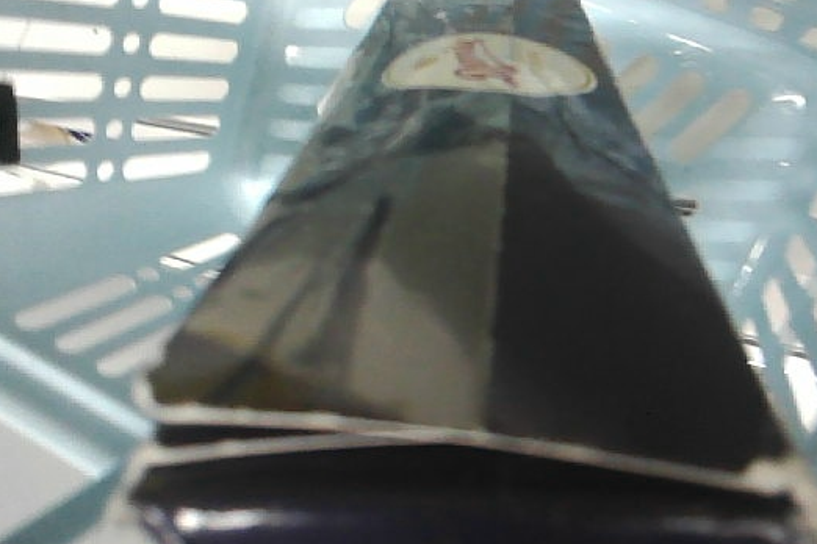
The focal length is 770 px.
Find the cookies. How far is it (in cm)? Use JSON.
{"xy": [471, 254], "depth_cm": 7.9}
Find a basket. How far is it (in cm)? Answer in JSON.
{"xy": [113, 160], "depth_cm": 28.1}
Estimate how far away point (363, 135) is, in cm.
11.0
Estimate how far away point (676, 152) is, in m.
0.276
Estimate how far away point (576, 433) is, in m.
0.062
